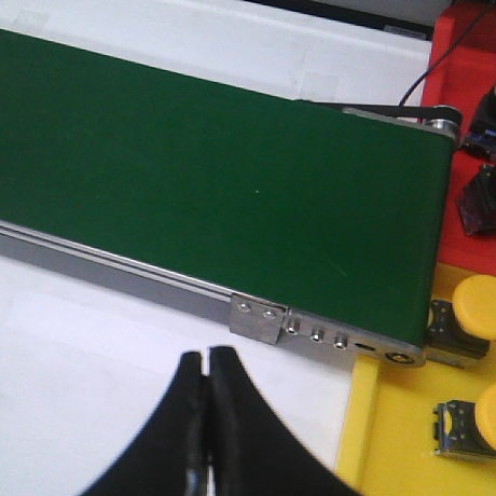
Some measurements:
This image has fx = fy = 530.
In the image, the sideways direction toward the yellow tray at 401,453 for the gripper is right.
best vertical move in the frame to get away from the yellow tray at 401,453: up
